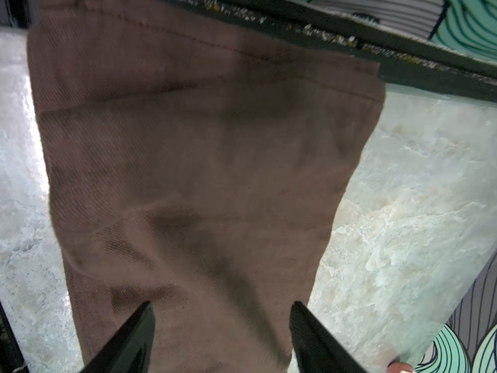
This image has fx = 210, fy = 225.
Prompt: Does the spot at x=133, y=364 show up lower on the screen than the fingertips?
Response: yes

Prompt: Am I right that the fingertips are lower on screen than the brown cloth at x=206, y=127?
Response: yes

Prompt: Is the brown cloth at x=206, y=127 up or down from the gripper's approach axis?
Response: up

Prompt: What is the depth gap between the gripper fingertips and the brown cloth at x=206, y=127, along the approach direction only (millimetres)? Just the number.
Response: 57

